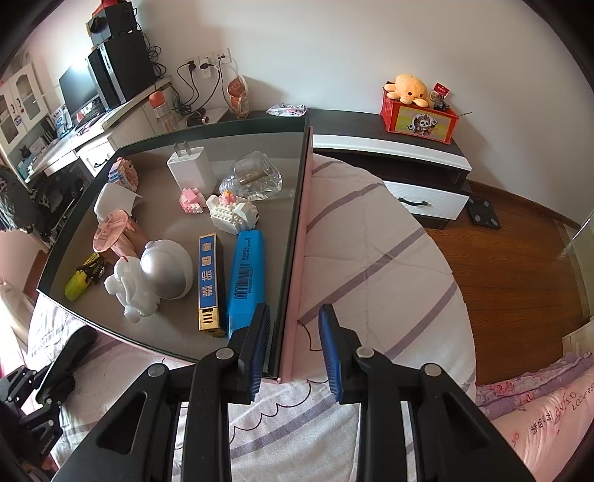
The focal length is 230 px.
camera to point column 434, row 256 distance pls
Give it in millimetres. Reply in plain English. Point column 434, row 256 has a depth from the camera of 175 mm.
camera to point column 160, row 122 distance pls
Give it in millimetres. Reply in plain English. Point column 160, row 122 has a depth from the camera of 824 mm.
camera to point column 384, row 361 distance pls
Give it in millimetres. Reply in plain English. Point column 384, row 361 has a depth from the camera of 70 mm.
camera to point column 203, row 286 distance pls
Give it in millimetres. Reply in plain English. Point column 203, row 286 has a depth from the camera of 154 mm.
camera to point column 419, row 313 distance pls
Give it in millimetres. Reply in plain English. Point column 419, row 313 has a depth from the camera of 150 mm.
camera to point column 292, row 198 distance pls
Give it in millimetres. Reply in plain English. Point column 292, row 198 has a depth from the camera of 218 mm.
